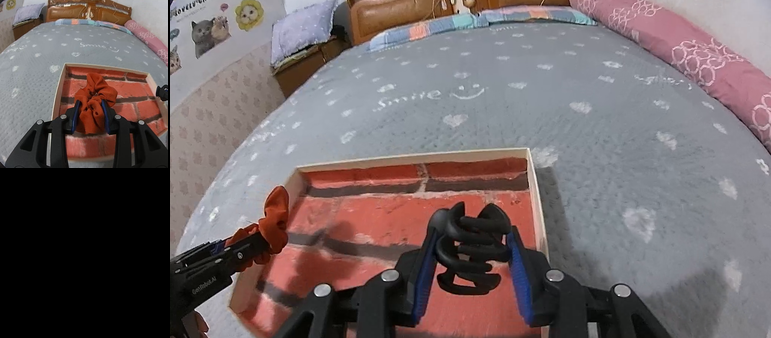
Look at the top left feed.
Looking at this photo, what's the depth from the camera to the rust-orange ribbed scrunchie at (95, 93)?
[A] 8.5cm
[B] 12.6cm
B

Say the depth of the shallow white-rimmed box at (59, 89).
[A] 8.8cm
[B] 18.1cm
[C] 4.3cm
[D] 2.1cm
B

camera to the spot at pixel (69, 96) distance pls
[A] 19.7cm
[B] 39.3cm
A

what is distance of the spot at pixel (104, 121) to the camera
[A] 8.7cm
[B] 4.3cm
A

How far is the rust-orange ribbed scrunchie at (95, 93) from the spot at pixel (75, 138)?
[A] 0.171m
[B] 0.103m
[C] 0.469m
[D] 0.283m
B

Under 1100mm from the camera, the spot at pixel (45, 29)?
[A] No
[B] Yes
B

